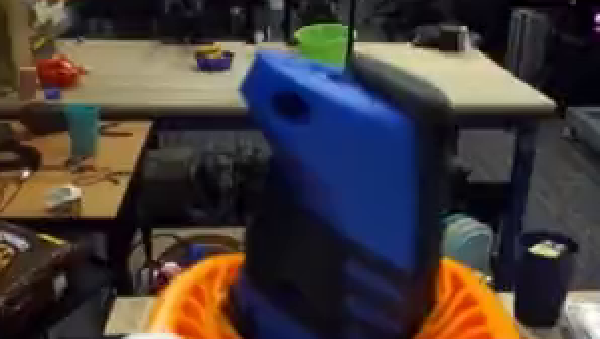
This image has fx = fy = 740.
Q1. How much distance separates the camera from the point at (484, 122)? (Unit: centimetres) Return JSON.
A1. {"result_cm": 229.4}

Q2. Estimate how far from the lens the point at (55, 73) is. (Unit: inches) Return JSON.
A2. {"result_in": 90.5}

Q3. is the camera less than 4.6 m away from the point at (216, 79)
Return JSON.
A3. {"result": true}

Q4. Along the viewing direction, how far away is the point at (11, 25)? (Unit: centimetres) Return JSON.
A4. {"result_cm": 220.9}

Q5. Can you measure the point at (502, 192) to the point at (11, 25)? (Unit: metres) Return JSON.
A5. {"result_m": 1.605}

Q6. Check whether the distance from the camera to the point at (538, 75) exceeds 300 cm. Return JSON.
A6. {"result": true}

